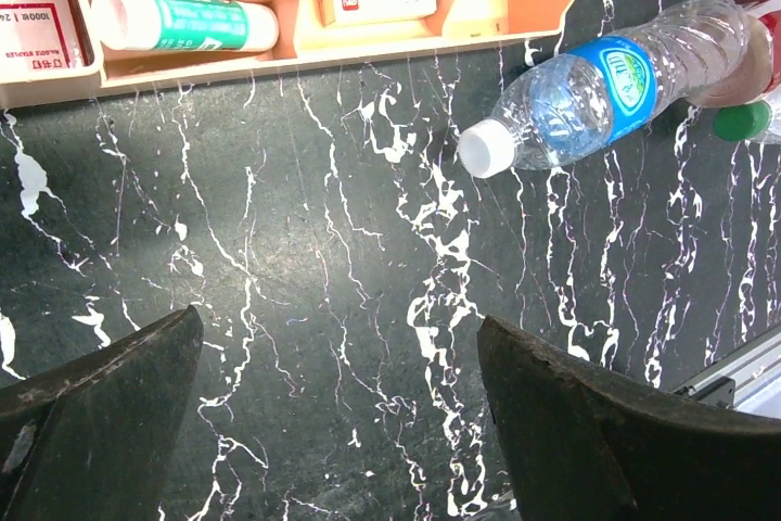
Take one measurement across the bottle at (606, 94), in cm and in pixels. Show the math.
True size ≈ 5.9 cm
Edges: (581, 46), (627, 132)
Size in the image = sqrt((627 - 581)^2 + (132 - 46)^2) = 98 px
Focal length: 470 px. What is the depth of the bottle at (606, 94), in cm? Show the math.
Distance = focal length * true size / size in the image = 470 * 5.9 / 98 = 28.3 cm
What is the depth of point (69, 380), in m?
0.09
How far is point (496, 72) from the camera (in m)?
0.30
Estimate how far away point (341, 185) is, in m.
0.27
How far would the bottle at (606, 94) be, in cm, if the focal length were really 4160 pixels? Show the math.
Distance = focal length * true size / size in the image = 4160 * 5.9 / 98 = 250.4 cm
